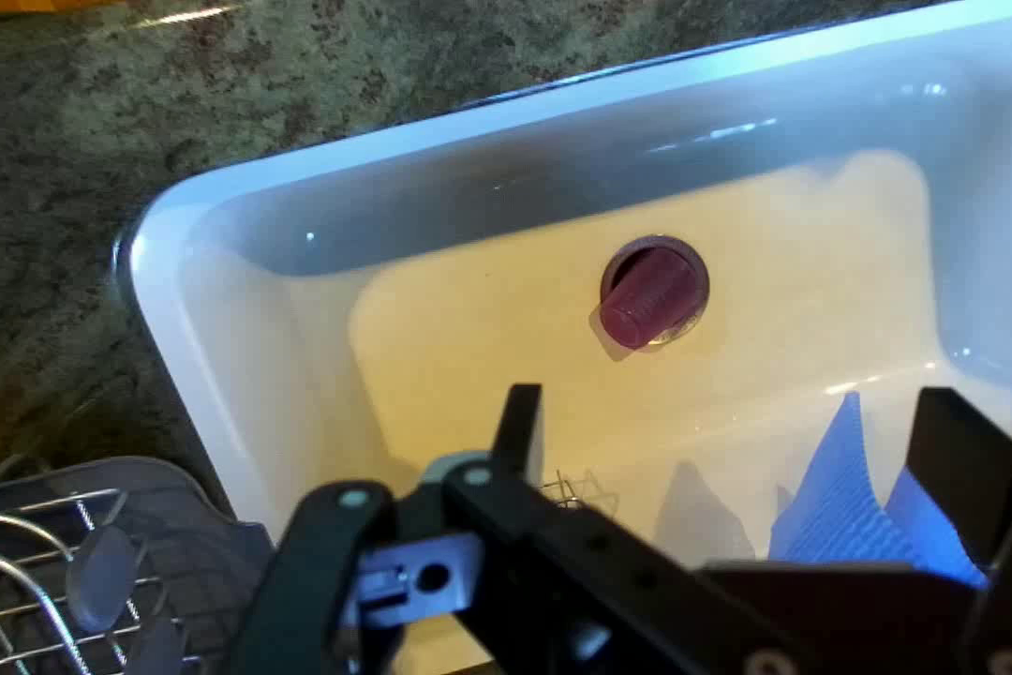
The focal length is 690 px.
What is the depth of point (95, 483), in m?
0.399
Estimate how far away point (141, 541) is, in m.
0.409
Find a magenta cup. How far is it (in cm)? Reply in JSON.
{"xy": [655, 296], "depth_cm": 65.6}
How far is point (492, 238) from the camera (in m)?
0.649
